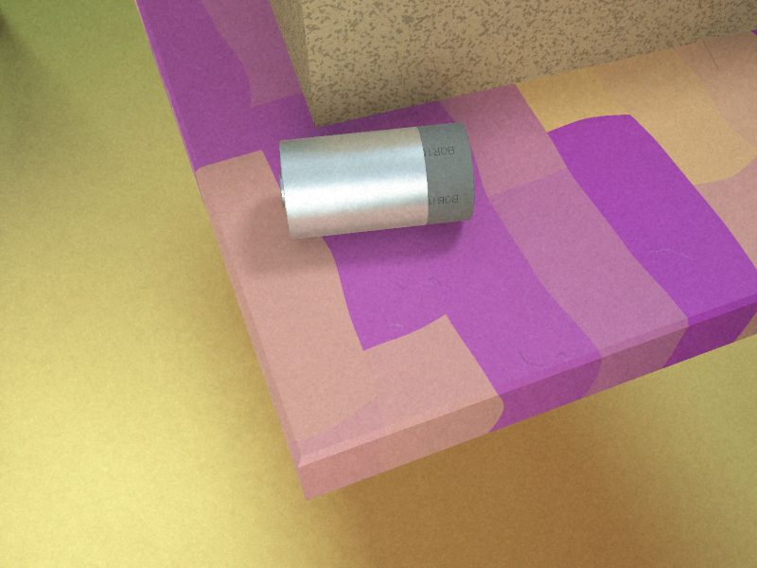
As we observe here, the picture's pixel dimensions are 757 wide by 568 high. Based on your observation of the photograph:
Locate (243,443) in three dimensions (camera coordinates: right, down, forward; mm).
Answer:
(-175, 206, 1072)

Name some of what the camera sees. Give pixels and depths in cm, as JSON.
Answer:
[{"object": "battery", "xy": [377, 180], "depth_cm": 26.2}]

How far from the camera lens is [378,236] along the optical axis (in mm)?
286

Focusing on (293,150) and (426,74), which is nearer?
(293,150)

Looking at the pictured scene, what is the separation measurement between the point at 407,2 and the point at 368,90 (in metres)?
0.038

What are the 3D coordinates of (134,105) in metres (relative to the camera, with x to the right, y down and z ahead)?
(-0.426, -0.312, 1.447)

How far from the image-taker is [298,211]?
0.864ft

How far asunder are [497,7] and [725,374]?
950 millimetres

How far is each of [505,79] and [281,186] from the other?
0.361 feet

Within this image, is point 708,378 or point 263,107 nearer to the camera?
point 263,107

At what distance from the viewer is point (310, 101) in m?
0.312

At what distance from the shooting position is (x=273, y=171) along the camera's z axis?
0.304 metres

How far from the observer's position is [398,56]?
0.989 ft

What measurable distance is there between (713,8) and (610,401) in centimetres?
83.1

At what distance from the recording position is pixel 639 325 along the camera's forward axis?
26.3 centimetres

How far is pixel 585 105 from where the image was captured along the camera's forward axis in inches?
12.66

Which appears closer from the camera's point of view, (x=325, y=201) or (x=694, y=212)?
(x=325, y=201)

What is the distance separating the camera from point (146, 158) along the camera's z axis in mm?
1372
